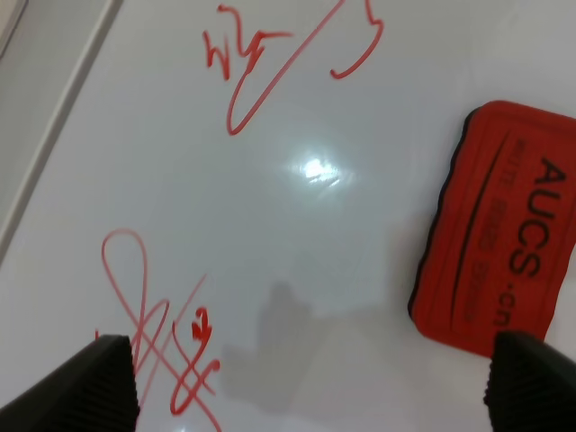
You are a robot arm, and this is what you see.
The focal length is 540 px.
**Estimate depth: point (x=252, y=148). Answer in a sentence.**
The range from the camera to point (x=252, y=148) is 26.4 cm.

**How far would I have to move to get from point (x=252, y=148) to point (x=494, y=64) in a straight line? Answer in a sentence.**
In the real scene, point (x=252, y=148) and point (x=494, y=64) are separated by 11.9 cm, point to point.

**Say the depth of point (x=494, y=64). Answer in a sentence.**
The camera is separated from point (x=494, y=64) by 25.3 cm.

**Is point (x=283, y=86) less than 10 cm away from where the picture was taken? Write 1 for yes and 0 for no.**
0

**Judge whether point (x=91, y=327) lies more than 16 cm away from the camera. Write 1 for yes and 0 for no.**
1

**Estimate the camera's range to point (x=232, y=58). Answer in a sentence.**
Point (x=232, y=58) sits 26.5 cm from the camera.

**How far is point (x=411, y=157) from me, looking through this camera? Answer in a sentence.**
The camera is separated from point (x=411, y=157) by 25.7 cm.

